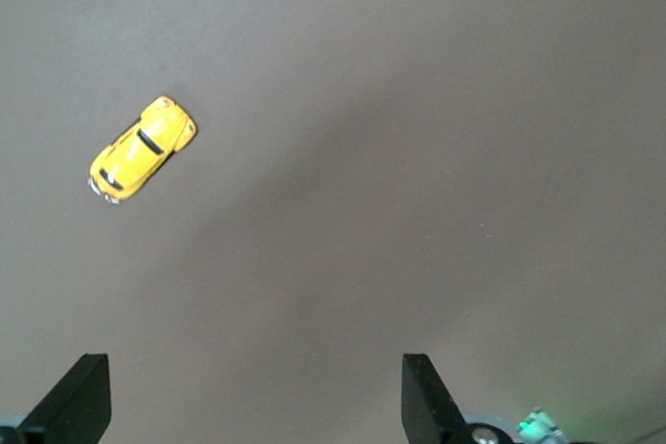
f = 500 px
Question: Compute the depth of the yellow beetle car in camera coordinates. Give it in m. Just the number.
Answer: 0.441

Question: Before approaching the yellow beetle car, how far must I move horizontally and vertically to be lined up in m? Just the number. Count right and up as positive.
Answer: (-0.101, +0.077)

